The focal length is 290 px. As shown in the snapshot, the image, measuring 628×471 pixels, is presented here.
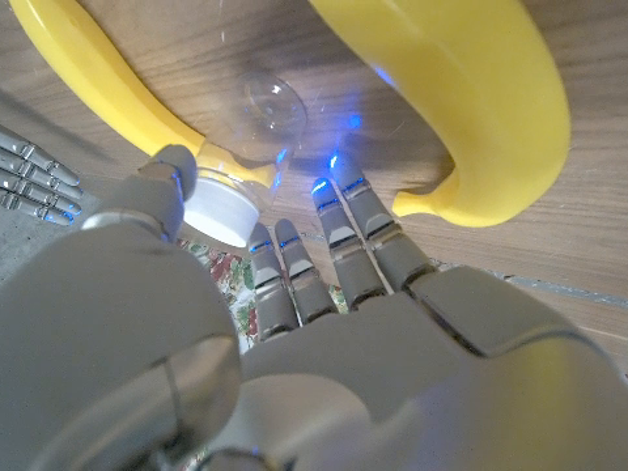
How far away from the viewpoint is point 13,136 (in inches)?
13.23

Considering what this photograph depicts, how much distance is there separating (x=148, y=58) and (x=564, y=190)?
0.245m

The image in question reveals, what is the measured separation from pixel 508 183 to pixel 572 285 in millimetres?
180

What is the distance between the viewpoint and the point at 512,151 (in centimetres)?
9.9

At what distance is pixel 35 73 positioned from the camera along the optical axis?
0.880 ft

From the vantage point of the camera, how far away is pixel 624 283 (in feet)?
0.651

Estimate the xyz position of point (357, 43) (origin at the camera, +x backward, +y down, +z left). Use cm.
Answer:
(-8.5, -5.1, -1.3)

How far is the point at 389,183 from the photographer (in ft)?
0.660

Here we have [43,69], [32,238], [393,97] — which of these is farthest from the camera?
[32,238]

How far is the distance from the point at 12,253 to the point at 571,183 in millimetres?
1023

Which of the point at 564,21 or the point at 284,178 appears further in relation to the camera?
the point at 284,178

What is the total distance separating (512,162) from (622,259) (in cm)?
14.2

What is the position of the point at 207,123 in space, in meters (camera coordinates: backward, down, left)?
(-0.227, -0.079, 0.081)

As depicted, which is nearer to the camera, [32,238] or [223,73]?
[223,73]

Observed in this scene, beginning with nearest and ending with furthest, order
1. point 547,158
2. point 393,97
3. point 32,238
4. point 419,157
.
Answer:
1. point 547,158
2. point 393,97
3. point 419,157
4. point 32,238

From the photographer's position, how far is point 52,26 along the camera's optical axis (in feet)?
0.511

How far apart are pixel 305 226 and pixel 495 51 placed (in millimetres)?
281

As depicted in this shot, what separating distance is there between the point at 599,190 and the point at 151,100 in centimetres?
27.1

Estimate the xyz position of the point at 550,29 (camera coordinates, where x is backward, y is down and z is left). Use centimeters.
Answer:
(-9.2, -5.9, -7.4)

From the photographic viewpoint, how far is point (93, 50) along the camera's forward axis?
0.561 ft

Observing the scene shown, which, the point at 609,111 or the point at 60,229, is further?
the point at 60,229

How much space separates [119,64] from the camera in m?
0.188

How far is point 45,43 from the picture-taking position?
0.161 meters
